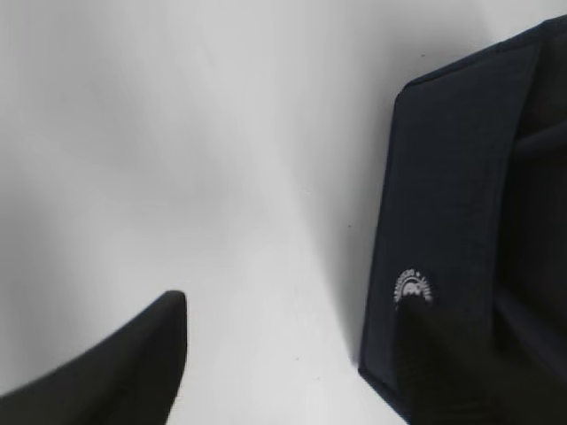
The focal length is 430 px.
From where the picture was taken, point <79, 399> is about 2.6 inches away.
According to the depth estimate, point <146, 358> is 3.4 inches from the camera.
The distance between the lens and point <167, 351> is 4.0 inches.
